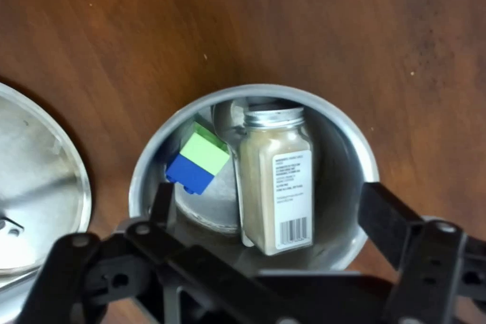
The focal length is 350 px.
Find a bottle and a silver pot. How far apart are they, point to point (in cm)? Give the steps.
Bottle: pixel (276, 147), depth ≈ 23.1 cm
Silver pot: pixel (347, 168), depth ≈ 23.5 cm
Offset across the image ≈ 5.1 cm
Depth offset = 23.5 - 23.1 = 0.4 cm
Total distance = sqrt(offset across the image^2 + depth offset^2) = sqrt(5.1^2 + 0.4^2) = 5.1 cm
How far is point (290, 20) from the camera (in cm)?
25.5
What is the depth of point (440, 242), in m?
0.105
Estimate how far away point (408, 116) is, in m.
0.285
